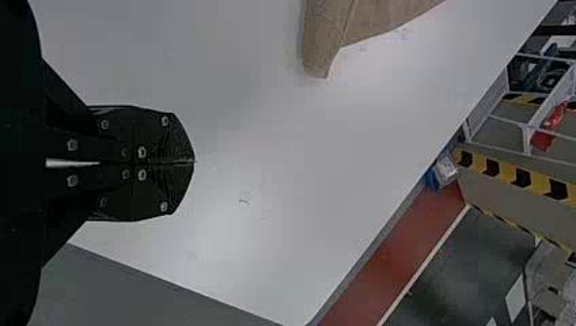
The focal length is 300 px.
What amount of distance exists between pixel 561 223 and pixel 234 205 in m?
2.56

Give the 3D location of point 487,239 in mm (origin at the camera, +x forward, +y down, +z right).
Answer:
(3629, 969, 2415)

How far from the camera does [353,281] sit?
2203mm

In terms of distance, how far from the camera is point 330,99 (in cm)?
41.9

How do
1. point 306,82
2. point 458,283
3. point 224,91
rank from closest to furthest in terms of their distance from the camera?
point 224,91
point 306,82
point 458,283

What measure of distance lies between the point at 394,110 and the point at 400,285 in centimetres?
263.0

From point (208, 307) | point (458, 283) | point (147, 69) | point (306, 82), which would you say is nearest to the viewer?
point (147, 69)

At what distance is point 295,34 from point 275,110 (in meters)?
0.09

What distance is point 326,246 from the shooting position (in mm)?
527

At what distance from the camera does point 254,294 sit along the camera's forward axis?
46.7 cm

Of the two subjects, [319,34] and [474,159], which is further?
[474,159]

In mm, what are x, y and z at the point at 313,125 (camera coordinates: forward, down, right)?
(417, -51, 29)

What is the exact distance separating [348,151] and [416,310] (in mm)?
3335

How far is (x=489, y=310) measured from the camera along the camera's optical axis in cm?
490.2

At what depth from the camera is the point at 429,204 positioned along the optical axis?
2.45m

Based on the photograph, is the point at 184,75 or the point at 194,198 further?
the point at 194,198

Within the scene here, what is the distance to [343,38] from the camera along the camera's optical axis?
1.232 ft

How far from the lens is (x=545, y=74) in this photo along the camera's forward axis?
2303 mm

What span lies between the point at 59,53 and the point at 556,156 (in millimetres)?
2537

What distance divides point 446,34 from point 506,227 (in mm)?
4383

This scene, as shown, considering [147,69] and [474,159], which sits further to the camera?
[474,159]

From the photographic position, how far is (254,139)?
14.71 inches

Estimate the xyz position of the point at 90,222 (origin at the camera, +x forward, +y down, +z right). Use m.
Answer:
(0.300, 0.062, -0.208)
